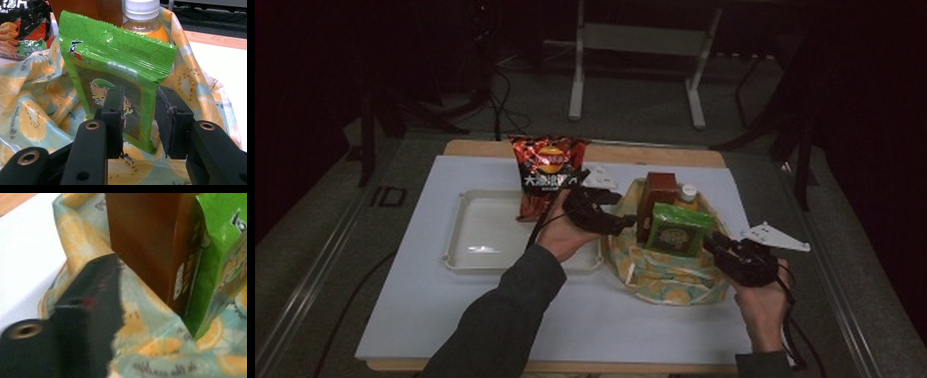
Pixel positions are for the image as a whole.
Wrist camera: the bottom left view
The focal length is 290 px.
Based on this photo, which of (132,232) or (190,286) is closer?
(132,232)

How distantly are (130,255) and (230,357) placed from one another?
0.287 feet

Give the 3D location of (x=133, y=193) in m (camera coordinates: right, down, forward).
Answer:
(0.005, -0.047, 0.149)

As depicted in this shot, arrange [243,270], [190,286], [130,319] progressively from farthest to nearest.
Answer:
[243,270] > [190,286] > [130,319]

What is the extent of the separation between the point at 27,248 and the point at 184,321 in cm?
19.6

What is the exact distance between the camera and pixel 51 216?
372mm

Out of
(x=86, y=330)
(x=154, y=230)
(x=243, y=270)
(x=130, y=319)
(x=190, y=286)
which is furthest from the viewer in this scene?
(x=243, y=270)

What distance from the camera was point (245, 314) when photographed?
27.7 centimetres

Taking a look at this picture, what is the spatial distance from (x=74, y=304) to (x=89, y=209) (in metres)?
0.14

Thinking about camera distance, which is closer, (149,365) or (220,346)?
(149,365)

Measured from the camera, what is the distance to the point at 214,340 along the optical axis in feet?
0.87

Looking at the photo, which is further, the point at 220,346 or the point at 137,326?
the point at 220,346

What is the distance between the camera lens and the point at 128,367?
16.4 cm

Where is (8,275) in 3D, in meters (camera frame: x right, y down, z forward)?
(-0.115, -0.011, 0.320)

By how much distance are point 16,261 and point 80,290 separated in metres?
0.27

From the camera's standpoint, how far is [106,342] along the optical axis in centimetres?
8.5

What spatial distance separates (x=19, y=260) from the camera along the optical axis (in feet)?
1.09

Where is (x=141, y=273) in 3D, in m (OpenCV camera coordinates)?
(0.013, -0.008, 0.198)

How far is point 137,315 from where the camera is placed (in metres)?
0.18

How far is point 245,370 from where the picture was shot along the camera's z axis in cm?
14.4

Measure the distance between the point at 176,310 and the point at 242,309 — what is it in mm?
97

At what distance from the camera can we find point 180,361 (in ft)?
0.52

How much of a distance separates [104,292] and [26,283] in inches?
9.84
